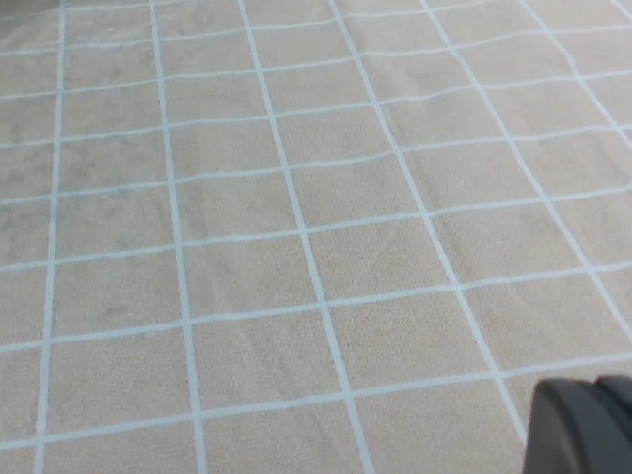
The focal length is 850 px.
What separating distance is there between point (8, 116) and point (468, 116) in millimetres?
208

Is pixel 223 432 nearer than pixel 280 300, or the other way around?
pixel 223 432

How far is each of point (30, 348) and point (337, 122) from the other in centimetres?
16.8

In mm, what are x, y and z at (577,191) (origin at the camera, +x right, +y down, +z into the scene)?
(102, -18, 343)

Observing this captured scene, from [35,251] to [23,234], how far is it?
0.039 feet

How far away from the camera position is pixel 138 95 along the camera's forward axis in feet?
1.302

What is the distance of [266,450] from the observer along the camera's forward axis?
0.254m

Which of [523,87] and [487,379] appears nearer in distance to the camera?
[487,379]

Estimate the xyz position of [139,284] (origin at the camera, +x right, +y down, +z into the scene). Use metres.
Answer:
(-0.064, 0.017, 0.305)

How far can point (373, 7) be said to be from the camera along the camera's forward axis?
0.456 m

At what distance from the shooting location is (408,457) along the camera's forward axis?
25.3 centimetres

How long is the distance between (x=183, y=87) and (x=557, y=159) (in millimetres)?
170

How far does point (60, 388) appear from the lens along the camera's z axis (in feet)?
0.887

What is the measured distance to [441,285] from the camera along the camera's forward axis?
0.305m

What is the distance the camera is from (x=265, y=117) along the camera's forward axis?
0.382 m

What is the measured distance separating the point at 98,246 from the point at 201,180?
0.054m

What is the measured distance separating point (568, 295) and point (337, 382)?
0.089 meters

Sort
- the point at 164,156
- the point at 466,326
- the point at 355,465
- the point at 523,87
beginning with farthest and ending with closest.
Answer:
the point at 523,87 → the point at 164,156 → the point at 466,326 → the point at 355,465

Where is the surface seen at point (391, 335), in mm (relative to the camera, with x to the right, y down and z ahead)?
(25, 33, 288)

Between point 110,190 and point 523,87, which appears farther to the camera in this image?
point 523,87

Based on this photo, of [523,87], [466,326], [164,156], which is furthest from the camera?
[523,87]

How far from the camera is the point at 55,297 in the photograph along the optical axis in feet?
0.985

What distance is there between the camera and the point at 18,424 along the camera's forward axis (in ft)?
0.853
